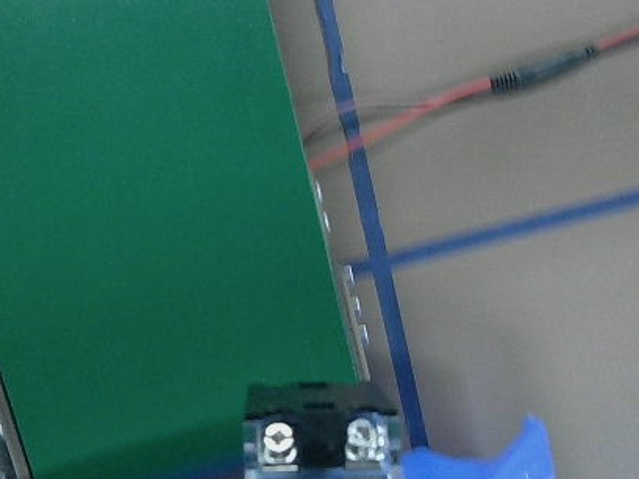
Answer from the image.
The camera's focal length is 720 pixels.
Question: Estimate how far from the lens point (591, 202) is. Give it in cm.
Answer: 40.9

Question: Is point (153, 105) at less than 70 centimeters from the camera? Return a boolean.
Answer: true

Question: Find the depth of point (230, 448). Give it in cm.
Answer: 31.7

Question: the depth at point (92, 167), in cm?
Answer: 30.0

